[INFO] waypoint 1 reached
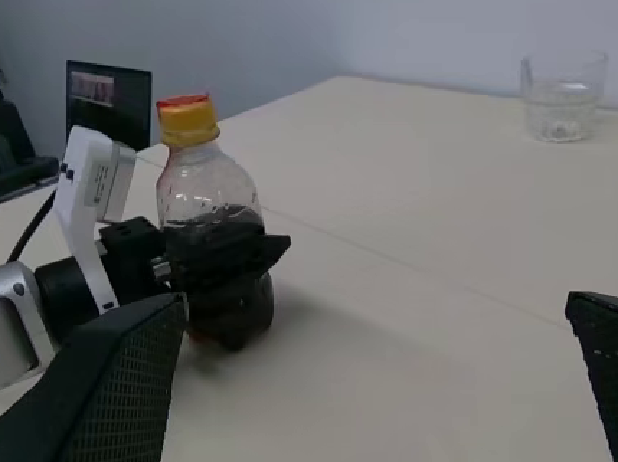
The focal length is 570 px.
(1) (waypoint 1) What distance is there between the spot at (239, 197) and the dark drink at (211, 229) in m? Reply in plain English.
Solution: About 0.028 m.
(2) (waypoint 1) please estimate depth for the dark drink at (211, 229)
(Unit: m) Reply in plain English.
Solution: 0.338 m.
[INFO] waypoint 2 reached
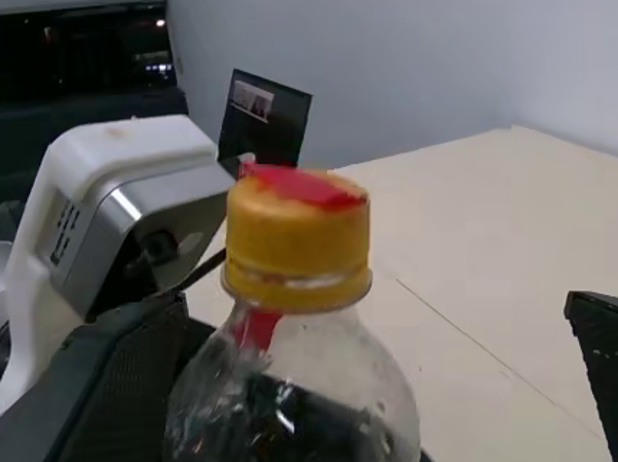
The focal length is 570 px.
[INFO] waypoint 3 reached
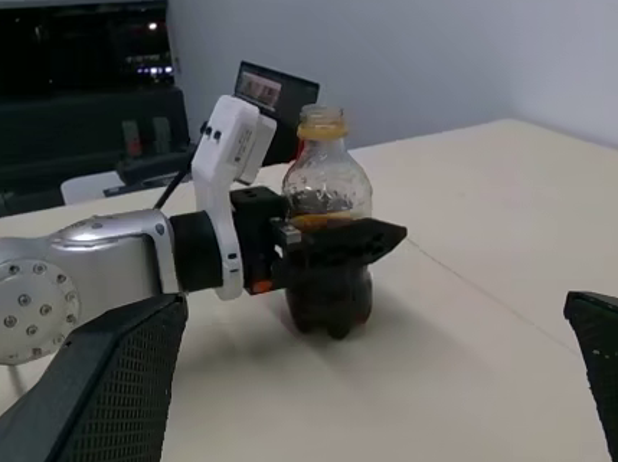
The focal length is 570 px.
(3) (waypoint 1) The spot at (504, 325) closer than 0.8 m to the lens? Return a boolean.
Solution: true
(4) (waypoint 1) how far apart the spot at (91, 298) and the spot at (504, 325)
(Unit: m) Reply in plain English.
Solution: About 0.252 m.
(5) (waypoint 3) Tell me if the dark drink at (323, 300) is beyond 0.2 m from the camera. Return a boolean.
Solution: true
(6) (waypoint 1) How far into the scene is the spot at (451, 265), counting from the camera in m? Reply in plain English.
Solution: Maybe 0.441 m.
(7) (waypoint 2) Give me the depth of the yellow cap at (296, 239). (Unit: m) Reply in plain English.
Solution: The depth is 0.101 m.
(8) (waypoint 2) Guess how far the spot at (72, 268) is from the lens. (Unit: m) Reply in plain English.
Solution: Maybe 0.132 m.
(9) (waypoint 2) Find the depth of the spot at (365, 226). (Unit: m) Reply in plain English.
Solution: Around 0.109 m.
